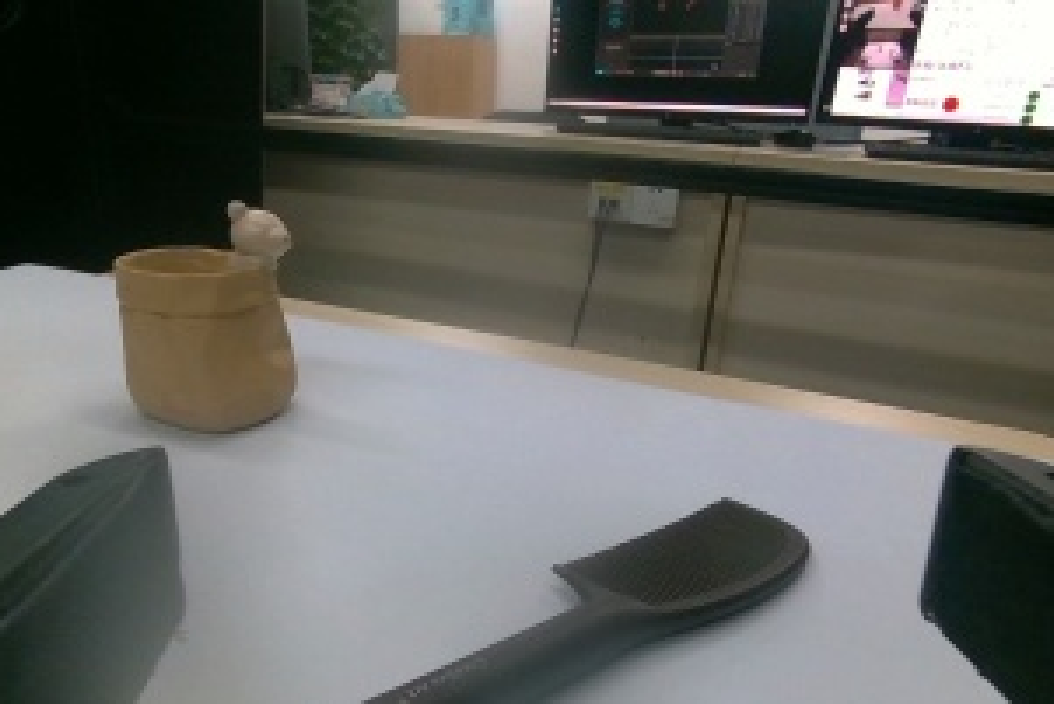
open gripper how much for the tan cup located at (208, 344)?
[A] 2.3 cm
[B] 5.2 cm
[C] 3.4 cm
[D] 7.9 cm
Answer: [D]
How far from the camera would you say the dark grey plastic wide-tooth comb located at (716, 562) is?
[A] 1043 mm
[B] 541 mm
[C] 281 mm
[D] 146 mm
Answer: [C]
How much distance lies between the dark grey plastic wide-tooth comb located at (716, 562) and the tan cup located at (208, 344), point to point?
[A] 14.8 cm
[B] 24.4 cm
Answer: [B]
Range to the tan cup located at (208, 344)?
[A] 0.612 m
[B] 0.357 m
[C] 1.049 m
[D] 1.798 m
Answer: [B]
